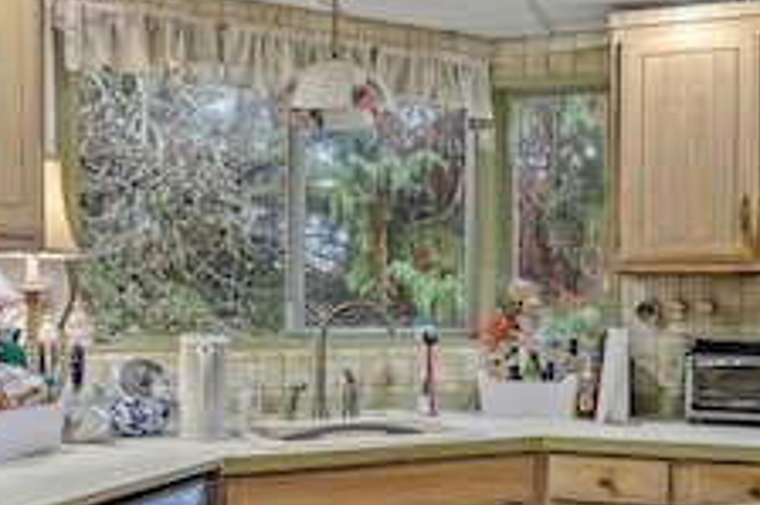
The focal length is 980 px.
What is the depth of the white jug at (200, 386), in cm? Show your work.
Edge pixels: (203, 333), (203, 440)
Actual size ≈ 29.0 cm
Size in the image = 440 - 333 = 107 px
Depth = focal length * actual size / size in the image = 980 * 29.0 / 107 = 265.6 cm
